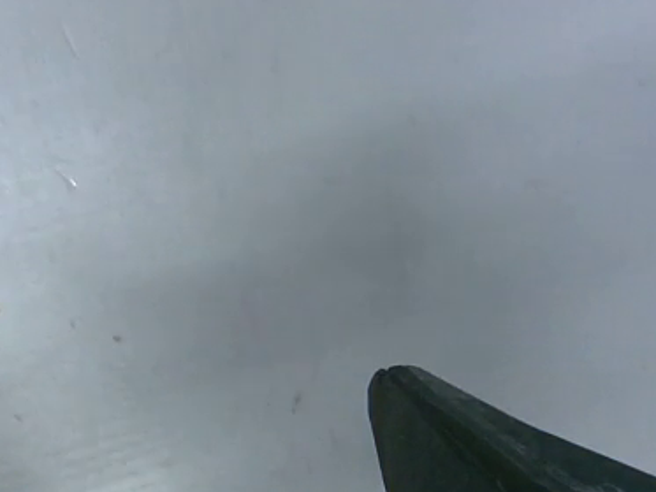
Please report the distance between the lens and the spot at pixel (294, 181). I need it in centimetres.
24.8 cm
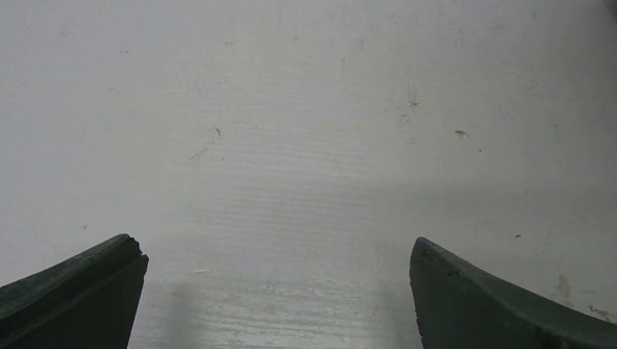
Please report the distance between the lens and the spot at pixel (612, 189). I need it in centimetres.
20.1 cm
